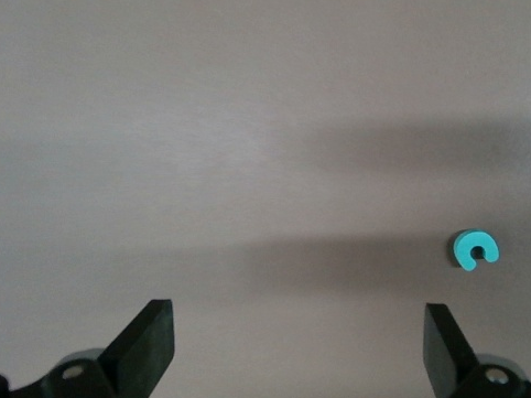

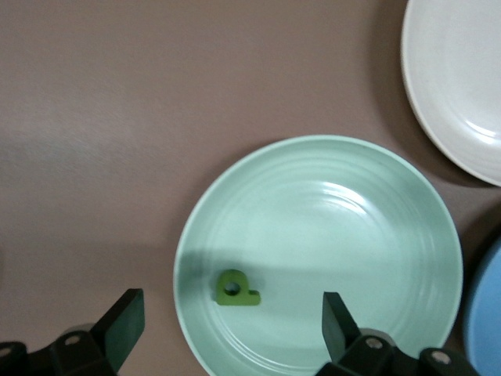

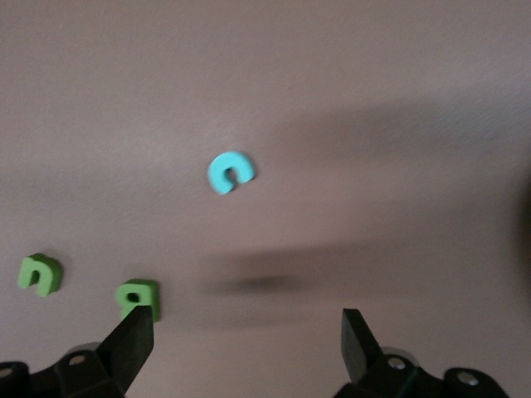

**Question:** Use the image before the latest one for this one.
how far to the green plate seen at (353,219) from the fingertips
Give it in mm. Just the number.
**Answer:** 112

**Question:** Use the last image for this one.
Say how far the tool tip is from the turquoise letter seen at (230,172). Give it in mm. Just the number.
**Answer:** 88

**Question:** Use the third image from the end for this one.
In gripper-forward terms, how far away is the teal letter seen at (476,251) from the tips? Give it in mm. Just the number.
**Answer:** 87

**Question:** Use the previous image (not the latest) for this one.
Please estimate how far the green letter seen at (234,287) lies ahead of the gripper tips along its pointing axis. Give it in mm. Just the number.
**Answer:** 56

